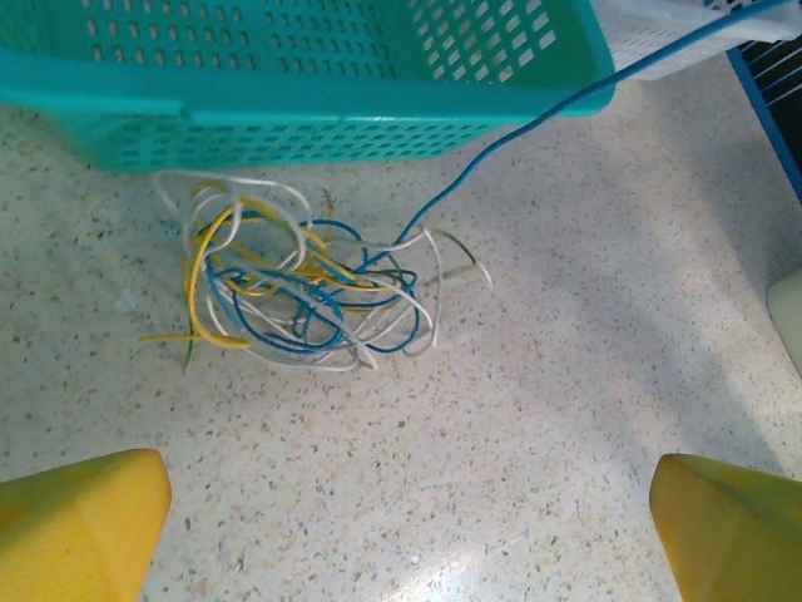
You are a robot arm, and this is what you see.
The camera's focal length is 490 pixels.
Prompt: which vertical way in the frame should the gripper move to line up with the white basket at x=635, y=25?
A: down
B: up
Response: B

Prompt: The teal basket at x=152, y=84 stays put; to reach it, must the white basket at x=635, y=25 move farther from the camera or closer to it?
A: farther
B: closer
Response: B

Prompt: Looking at the image, are the gripper's fingertips to the left or to the right of the white basket at x=635, y=25?
A: right
B: left
Response: B

Prompt: Quick one: in the image, is the teal basket at x=152, y=84 right of the white basket at x=635, y=25 or left of it?
A: right
B: left
Response: B

